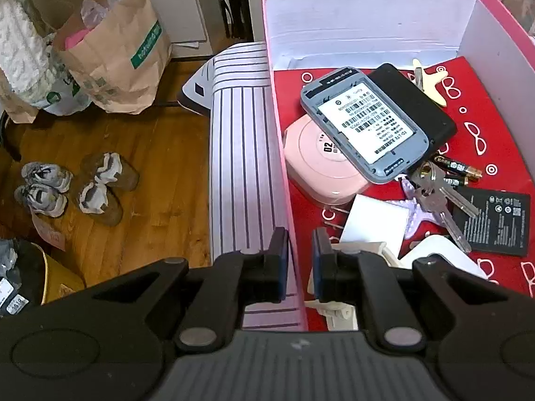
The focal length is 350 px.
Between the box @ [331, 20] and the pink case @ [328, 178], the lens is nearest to the pink case.
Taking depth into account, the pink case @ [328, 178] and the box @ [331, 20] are 14.4 centimetres apart.
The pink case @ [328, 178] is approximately 3.9 centimetres in width.
